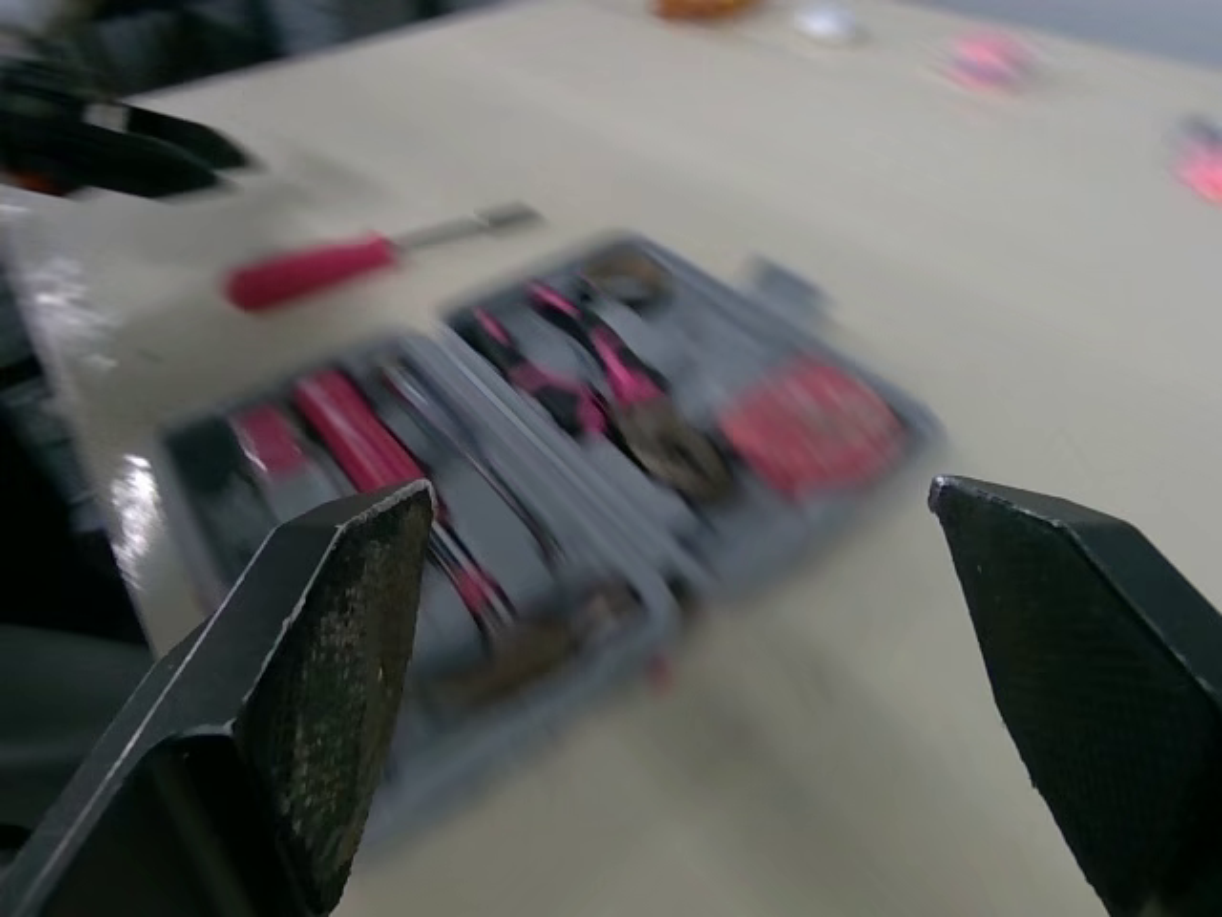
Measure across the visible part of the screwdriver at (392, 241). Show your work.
Actual span ≈ 16.5 cm
Opposite edges: (227, 296), (504, 204)
Span in pixels = √((504 - 227)² + (296 - 204)²) = 292 px
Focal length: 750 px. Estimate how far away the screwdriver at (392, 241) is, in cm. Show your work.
Distance from the camera = focal length × actual span / span in pixels = 750 × 16.5 / 292 = 42.4 cm
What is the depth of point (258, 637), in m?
0.06
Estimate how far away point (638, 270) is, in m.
0.37
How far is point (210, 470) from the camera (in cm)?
28.6
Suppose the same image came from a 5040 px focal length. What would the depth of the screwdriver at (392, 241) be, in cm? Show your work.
Distance from the camera = focal length × actual span / span in pixels = 5040 × 16.5 / 292 = 284.8 cm
